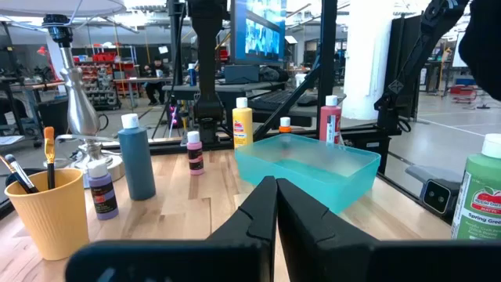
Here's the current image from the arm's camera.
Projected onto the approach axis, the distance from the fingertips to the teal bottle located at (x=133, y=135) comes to 0.337 metres.
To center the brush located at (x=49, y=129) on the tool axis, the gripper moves 0.292 metres left and 0.045 metres down.
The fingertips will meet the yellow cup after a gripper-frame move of 0.269 metres left, 0.133 metres down and 0.176 metres forward.
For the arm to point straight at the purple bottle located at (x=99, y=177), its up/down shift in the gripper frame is 0.142 metres down.
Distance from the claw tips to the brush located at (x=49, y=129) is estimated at 0.378 metres.
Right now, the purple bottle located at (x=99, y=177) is 0.411 metres from the gripper tips.
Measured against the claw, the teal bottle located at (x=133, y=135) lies left.
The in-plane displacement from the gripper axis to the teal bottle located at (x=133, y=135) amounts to 0.227 metres left and 0.088 metres down.
